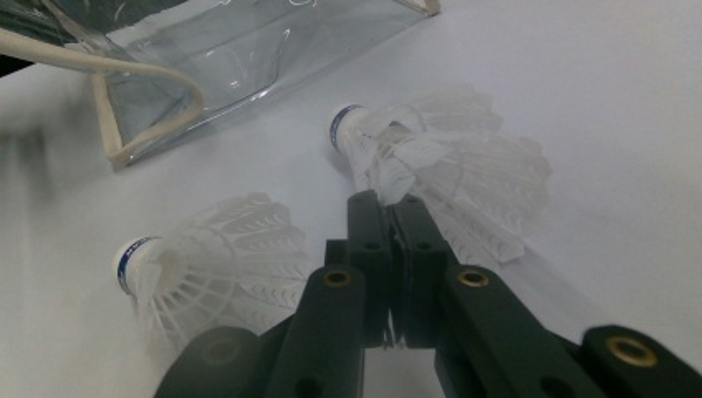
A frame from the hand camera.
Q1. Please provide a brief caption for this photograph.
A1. Gripper above two white shuttlecocks

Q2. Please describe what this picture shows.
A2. A dark gripper is positioned over a white surface on which two white shuttlecocks lie near a clear plastic item with beige edging.

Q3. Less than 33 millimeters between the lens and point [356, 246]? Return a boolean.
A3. False

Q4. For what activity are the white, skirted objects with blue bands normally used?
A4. Playing badminton

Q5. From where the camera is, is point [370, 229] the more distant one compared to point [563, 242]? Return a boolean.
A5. False

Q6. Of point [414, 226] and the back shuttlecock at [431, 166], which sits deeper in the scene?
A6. back shuttlecock at [431, 166]

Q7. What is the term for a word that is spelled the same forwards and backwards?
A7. A palindrome

